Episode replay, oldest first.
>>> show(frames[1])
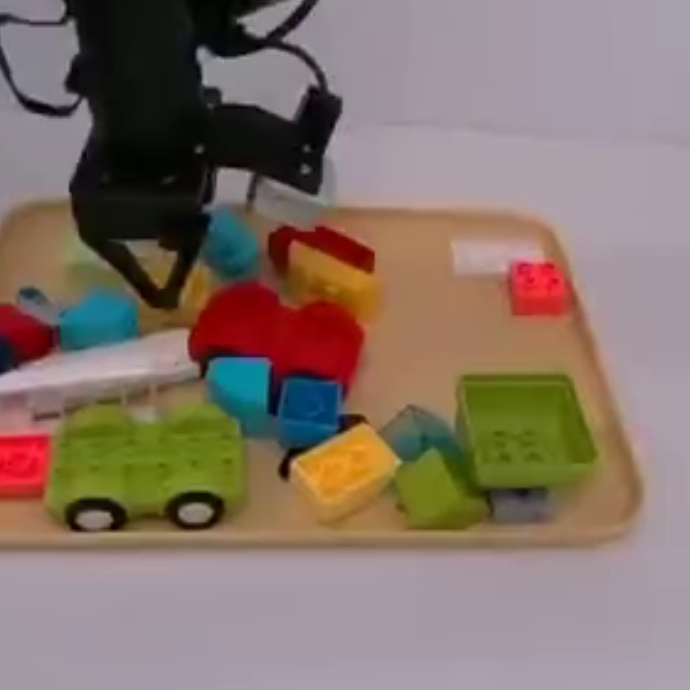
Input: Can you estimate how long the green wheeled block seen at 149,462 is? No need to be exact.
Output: 96 millimeters
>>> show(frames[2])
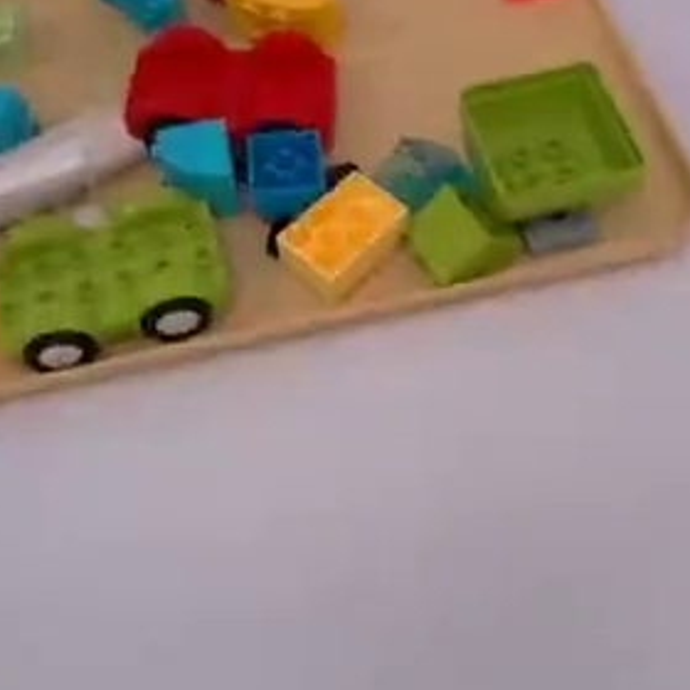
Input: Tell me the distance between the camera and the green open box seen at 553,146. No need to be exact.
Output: 428 millimeters
